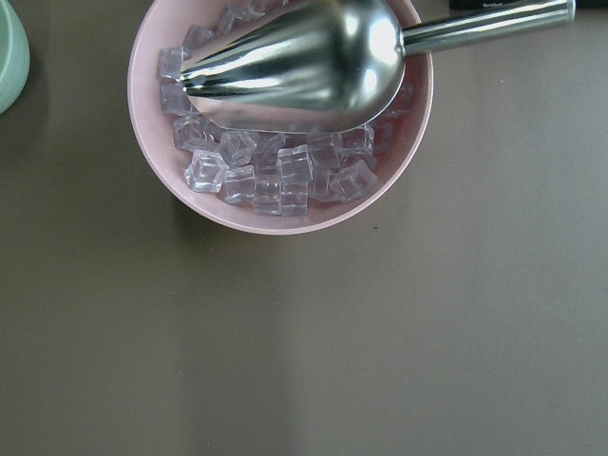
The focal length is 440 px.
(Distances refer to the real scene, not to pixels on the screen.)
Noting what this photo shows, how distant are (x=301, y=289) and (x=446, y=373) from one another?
14.0 cm

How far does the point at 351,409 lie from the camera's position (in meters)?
0.371

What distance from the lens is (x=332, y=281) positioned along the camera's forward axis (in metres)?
0.375

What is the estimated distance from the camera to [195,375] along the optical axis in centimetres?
37.8

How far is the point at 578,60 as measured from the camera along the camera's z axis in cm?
37.2

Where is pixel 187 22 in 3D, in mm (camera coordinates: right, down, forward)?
(-86, -149, 321)

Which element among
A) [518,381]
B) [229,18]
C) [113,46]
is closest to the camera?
[229,18]

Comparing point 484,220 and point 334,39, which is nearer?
point 334,39

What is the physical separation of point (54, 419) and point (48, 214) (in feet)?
0.591

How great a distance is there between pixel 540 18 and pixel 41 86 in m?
0.398

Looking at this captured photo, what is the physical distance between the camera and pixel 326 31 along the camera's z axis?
0.263m

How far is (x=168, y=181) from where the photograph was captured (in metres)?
0.288

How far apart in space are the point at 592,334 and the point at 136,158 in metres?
0.416

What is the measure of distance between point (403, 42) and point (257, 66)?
91 millimetres

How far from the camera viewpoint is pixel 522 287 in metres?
0.367

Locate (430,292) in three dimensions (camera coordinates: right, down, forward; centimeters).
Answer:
(10.6, 5.5, 37.1)

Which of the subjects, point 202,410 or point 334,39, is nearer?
point 334,39

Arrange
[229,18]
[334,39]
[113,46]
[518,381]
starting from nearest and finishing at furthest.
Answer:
[334,39], [229,18], [518,381], [113,46]

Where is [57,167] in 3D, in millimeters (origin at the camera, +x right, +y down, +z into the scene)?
(-221, -53, 391)

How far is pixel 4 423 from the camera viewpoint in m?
0.385

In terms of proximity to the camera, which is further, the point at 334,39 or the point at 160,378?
the point at 160,378

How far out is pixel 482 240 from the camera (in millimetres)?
370

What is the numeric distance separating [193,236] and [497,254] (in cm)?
26.0
